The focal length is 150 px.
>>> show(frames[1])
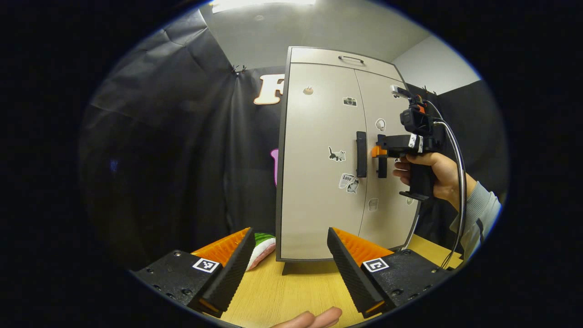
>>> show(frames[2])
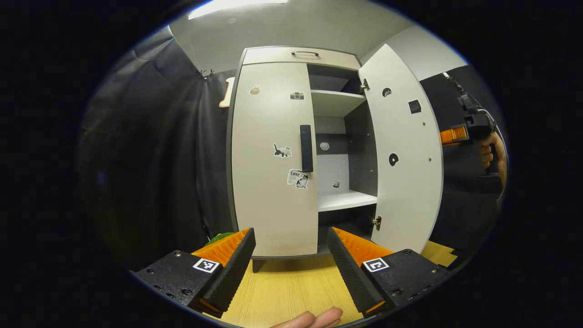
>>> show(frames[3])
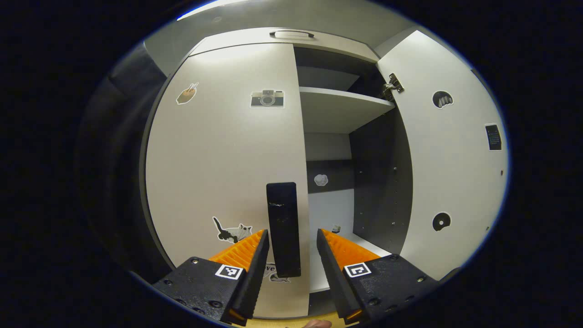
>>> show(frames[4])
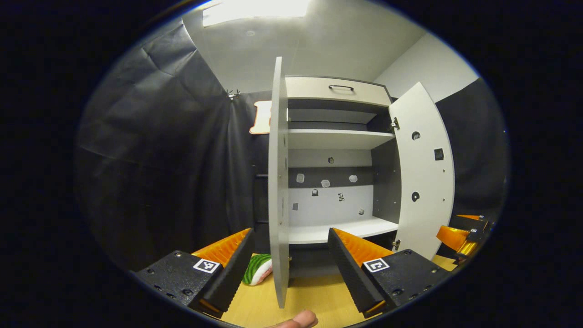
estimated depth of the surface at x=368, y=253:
8.0 centimeters
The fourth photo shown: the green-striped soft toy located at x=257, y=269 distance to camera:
51.1 centimeters
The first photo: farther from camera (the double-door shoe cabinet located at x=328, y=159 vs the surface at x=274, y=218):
the surface at x=274, y=218
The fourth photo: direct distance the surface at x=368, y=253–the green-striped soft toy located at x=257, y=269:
68.1 centimeters
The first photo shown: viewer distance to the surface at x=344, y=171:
39.8 centimeters
